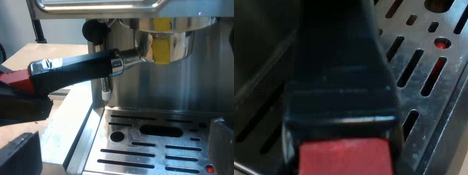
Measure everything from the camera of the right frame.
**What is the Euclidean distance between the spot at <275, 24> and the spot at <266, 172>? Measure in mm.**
about 93 millimeters

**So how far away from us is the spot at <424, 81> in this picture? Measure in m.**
about 0.263 meters

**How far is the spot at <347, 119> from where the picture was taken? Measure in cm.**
about 8.9 centimeters

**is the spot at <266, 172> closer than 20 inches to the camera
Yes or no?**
yes

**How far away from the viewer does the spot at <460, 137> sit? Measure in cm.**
about 24.3 centimeters

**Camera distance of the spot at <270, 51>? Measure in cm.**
about 26.5 centimeters

